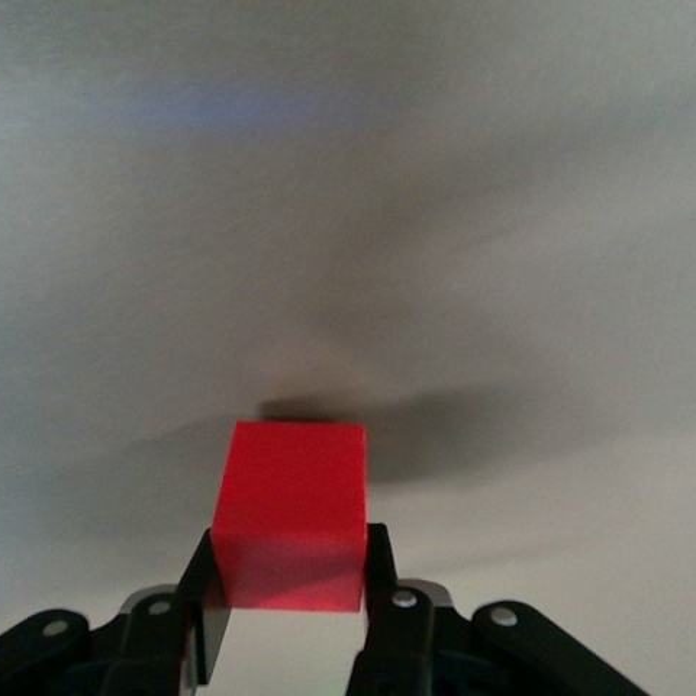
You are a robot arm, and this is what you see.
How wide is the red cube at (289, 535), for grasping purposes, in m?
0.035 m

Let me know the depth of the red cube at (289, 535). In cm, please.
12.8 cm

